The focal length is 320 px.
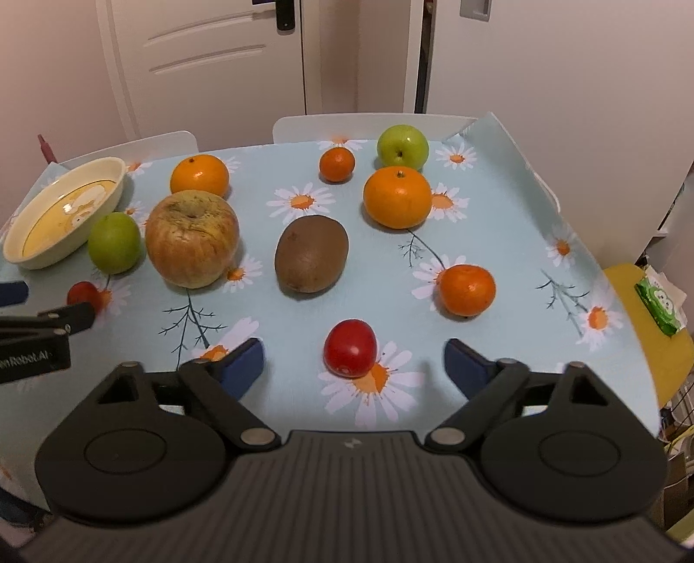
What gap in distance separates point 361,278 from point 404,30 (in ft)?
1.232

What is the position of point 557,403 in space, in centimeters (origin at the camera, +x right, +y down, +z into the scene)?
(5.0, 3.3, 6.2)

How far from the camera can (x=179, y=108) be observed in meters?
1.085

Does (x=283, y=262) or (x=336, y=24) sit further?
(x=336, y=24)

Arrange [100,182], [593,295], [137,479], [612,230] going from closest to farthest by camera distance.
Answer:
[137,479] < [593,295] < [100,182] < [612,230]

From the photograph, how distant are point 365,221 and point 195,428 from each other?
24.4cm

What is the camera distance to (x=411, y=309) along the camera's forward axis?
0.219 meters

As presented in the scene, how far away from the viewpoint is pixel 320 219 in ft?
0.756

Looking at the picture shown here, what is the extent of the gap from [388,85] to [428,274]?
1.454 feet

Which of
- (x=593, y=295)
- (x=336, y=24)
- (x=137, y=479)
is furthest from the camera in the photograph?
(x=336, y=24)

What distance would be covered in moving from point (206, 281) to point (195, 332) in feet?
0.120

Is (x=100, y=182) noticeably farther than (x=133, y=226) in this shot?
Yes

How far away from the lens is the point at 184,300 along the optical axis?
22.1 centimetres

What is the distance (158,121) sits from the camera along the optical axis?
43.57 inches

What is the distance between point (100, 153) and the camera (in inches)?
13.57

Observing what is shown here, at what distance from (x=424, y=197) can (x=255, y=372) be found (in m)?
0.193

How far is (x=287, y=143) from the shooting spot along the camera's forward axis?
0.381m

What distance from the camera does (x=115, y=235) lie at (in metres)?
0.211

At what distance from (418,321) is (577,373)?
0.140 m

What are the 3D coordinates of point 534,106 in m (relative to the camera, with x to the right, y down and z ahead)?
(0.304, -0.266, 0.425)

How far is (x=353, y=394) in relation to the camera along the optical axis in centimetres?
17.7

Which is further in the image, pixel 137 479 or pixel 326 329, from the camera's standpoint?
pixel 326 329

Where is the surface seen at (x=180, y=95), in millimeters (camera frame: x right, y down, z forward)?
(-688, -694, 1043)
